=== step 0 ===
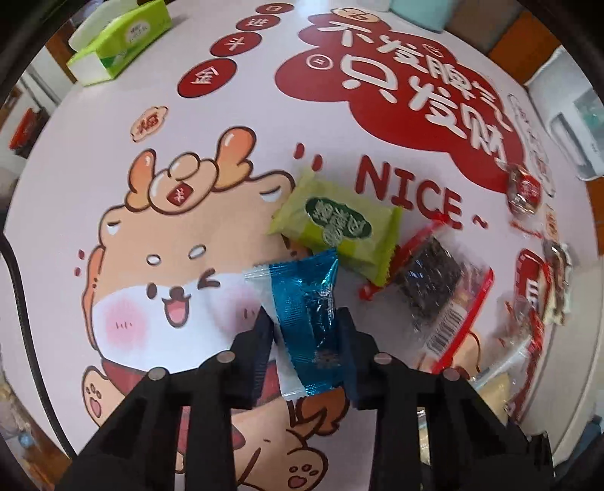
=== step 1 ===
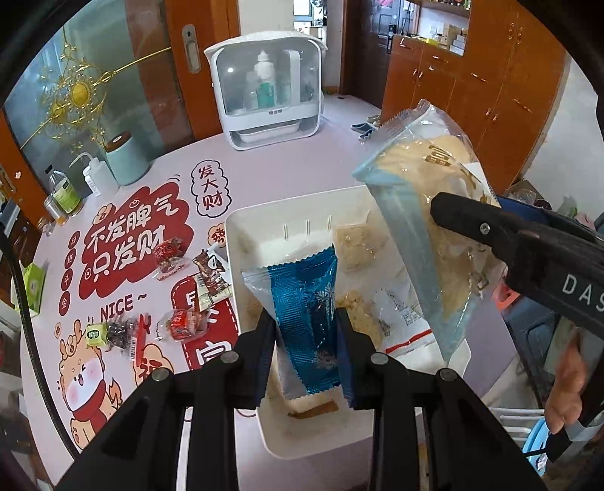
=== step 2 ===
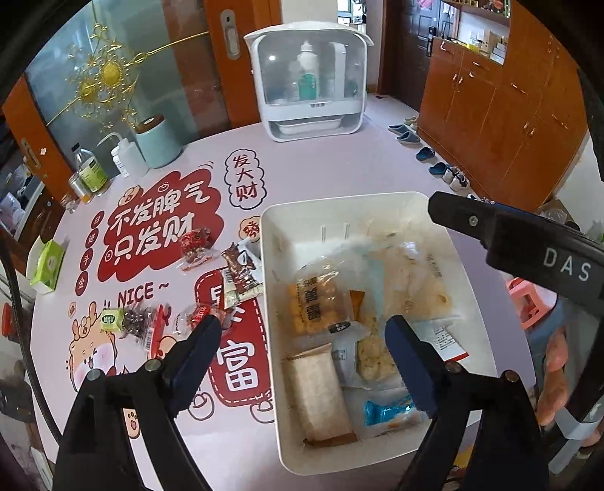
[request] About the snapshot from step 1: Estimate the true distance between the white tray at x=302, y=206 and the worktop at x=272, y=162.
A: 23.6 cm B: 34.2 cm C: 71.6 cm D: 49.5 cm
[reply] A
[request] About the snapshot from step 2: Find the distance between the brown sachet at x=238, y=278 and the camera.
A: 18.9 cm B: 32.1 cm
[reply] B
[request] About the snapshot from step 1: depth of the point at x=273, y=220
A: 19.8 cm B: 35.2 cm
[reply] B
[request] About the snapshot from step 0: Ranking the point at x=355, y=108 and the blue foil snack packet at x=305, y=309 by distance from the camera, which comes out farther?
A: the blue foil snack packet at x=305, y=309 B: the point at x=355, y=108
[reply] B
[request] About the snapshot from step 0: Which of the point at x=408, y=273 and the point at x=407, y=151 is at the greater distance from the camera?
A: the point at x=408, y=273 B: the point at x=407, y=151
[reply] B
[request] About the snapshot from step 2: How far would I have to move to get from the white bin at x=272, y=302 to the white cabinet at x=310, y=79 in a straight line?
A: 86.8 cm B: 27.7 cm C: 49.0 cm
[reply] C
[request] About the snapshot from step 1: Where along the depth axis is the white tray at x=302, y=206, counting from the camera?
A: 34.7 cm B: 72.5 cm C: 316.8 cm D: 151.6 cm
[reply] A
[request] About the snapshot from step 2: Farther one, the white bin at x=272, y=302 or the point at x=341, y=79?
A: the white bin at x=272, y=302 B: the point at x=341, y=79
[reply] B
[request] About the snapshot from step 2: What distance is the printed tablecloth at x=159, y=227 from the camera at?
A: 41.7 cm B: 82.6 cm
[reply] A
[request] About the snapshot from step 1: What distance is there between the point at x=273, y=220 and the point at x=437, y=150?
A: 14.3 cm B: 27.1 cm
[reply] B
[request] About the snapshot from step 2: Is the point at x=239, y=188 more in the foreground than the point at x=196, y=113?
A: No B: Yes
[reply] B
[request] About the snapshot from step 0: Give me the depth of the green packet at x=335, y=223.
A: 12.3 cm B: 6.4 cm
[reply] A
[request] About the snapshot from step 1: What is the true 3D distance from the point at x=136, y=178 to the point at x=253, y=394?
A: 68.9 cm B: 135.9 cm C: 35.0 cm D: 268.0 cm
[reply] A
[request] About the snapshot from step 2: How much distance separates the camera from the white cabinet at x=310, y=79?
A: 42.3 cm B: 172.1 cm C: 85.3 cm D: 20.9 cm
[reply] A
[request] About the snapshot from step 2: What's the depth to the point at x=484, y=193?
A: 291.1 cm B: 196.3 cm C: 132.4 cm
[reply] C
